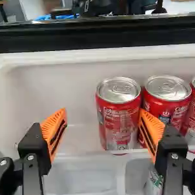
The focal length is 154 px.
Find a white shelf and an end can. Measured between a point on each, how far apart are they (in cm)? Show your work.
White shelf: pixel (32, 84), depth ≈ 21.2 cm
End can: pixel (119, 115), depth ≈ 17.8 cm
Offset across the image ≈ 12.1 cm
Depth offset = 21.2 − 17.8 = 3.4 cm
Distance = √(offset across the image² + depth offset²) = √(12.1² + 3.4²) = 12.6 cm
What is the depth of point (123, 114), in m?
0.177
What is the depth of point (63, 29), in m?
0.173
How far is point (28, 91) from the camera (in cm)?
21.6
